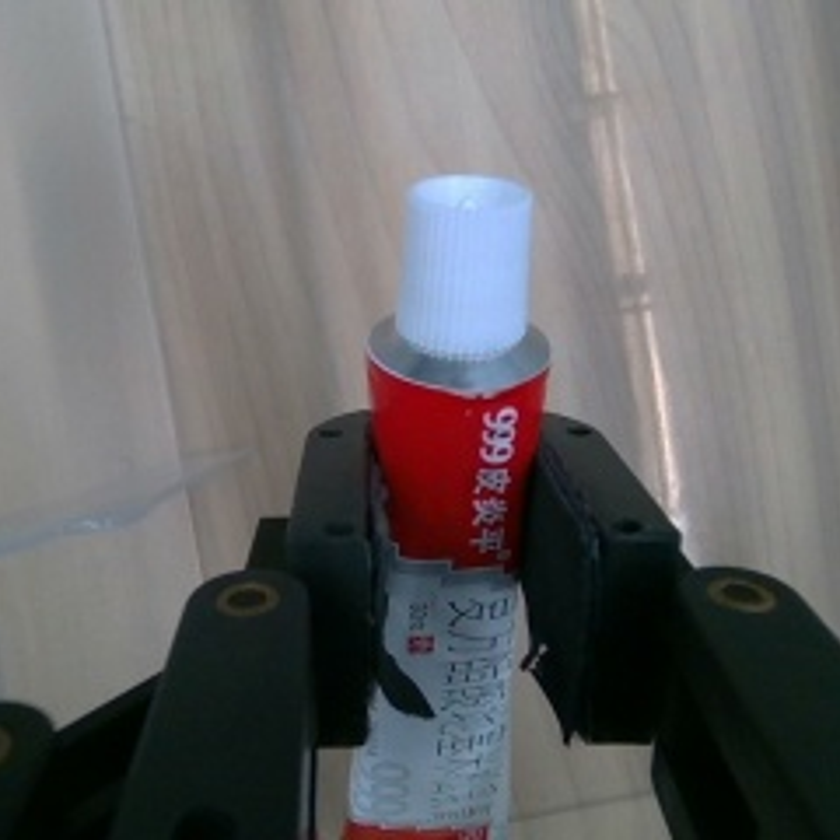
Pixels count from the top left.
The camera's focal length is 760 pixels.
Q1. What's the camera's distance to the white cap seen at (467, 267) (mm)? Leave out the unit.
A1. 82

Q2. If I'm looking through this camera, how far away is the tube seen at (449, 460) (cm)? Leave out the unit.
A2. 8.7

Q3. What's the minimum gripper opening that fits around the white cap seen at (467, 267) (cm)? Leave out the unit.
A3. 1.4

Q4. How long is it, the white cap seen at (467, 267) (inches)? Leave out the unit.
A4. 0.8

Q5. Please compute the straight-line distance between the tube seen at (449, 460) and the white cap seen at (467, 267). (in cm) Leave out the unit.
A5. 2.2

